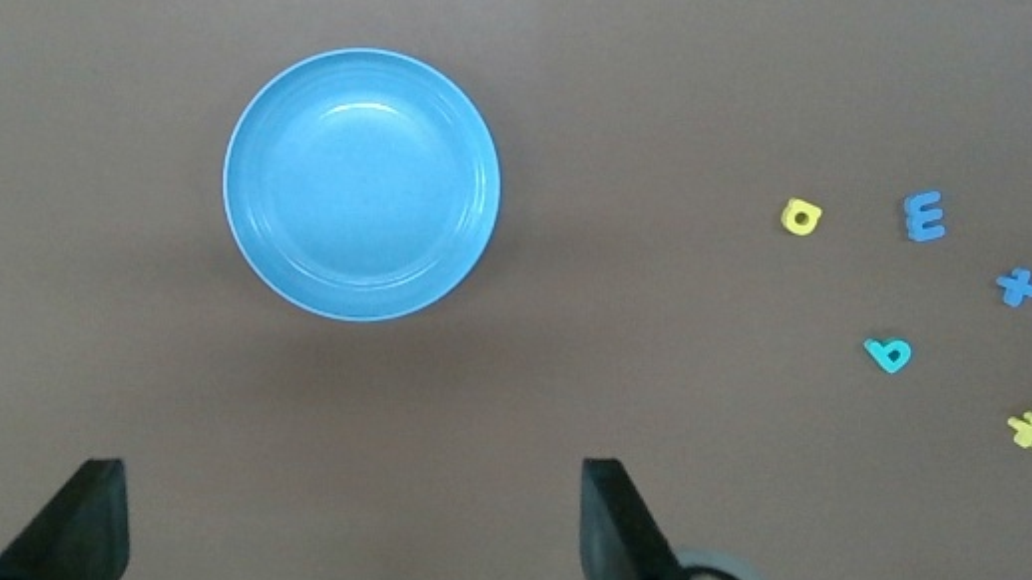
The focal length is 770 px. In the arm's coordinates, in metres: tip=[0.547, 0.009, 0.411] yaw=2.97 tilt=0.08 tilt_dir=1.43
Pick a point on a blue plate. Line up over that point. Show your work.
Blue plate: at (361, 186)
Going straight down, the gripper lands at: (389, 175)
Error right in the picture ≈ -0.021 m
Error up in the picture ≈ -0.009 m
Picture right, in the arm's axes = (cos(yaw), sin(yaw)) = (cos(2.97), sin(2.97)) = (-0.985, 0.171)
Picture up, in the arm's axes = (-sin(yaw), cos(yaw)) = (-0.171, -0.985)
Move = error right * picture right + error up * picture up = -0.021 * (-0.985, 0.171) + (-0.009) * (-0.171, -0.985) = (0.022, 0.005) m
Goal = tip + move = (0.547, 0.009) + (0.022, 0.005) = (0.569, 0.014) m
Length of the move = sqrt(0.022^2 + 0.005^2) = 0.023 m
Lined up already (within 0.02 m)? 0.023 >= 0.02, so no
